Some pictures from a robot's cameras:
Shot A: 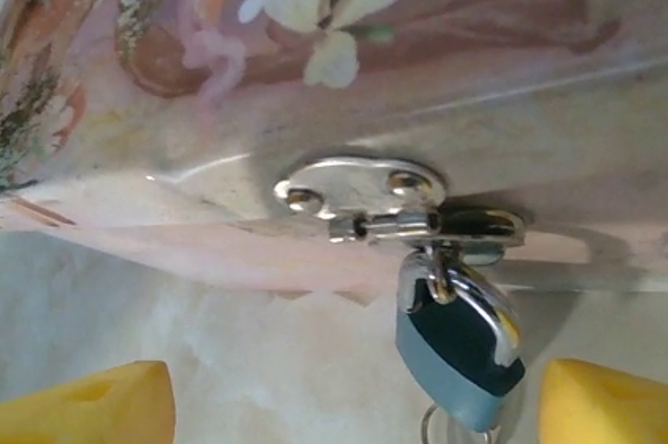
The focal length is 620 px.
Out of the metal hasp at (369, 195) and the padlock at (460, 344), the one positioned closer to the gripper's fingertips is the padlock.
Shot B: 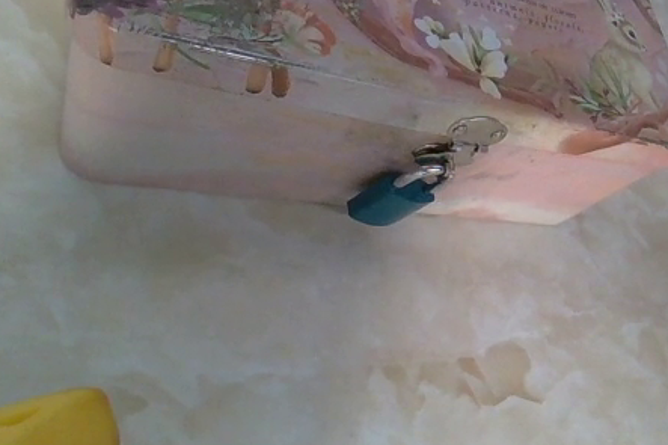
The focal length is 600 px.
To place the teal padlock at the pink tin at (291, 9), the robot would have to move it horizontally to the left in the image.
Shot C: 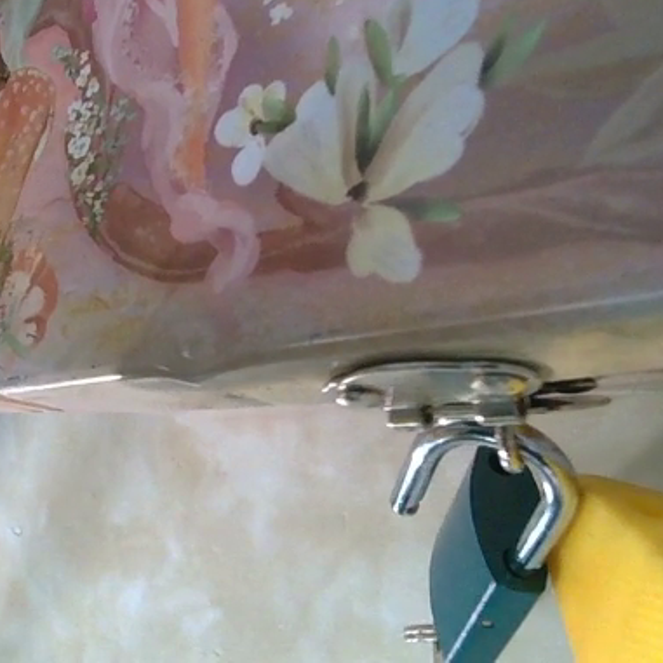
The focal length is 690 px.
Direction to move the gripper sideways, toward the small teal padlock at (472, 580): right.
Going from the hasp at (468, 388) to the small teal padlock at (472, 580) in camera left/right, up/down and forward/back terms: 0 inches right, 1 inch down and 1 inch forward.
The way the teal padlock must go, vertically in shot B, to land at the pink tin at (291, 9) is up.
